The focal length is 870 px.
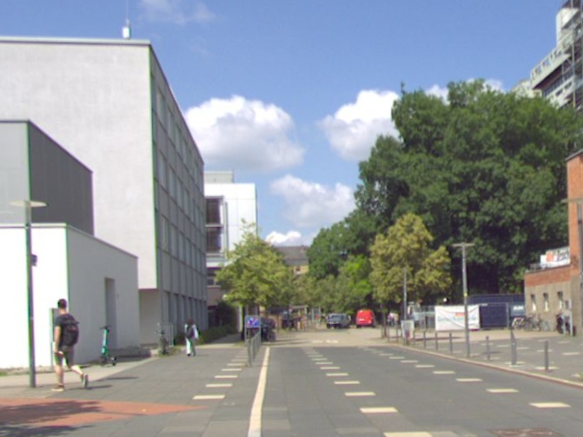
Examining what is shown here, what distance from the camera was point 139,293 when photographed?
47.8m

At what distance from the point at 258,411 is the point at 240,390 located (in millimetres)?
4565

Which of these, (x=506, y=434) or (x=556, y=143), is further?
(x=556, y=143)

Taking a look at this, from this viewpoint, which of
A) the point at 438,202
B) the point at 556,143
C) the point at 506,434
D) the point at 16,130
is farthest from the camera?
the point at 556,143

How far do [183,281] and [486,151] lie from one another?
2485cm

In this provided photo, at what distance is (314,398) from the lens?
52.9 ft

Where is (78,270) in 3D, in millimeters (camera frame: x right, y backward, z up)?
(-7014, -30477, -1781)

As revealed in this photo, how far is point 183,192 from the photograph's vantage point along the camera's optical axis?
219 ft

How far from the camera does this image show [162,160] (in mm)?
53927

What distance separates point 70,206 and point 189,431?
26946 mm

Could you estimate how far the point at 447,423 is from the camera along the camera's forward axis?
1170 cm

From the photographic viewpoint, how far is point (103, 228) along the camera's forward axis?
157 feet

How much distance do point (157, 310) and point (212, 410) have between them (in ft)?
116

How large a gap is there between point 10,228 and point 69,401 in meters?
13.2

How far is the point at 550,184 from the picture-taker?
68.2m

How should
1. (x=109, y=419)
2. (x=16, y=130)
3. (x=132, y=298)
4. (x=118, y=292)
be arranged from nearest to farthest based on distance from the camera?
(x=109, y=419) → (x=16, y=130) → (x=118, y=292) → (x=132, y=298)

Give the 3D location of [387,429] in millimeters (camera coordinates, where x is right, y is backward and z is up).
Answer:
(1261, -11221, -2703)

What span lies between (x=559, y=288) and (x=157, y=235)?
2465 centimetres

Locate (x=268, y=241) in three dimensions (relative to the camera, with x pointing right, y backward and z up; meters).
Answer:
(-1.16, -48.77, -1.31)

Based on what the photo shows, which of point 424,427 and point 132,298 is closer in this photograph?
point 424,427

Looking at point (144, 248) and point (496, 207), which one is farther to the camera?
point (496, 207)

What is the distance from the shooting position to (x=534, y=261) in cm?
6553

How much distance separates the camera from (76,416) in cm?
1361
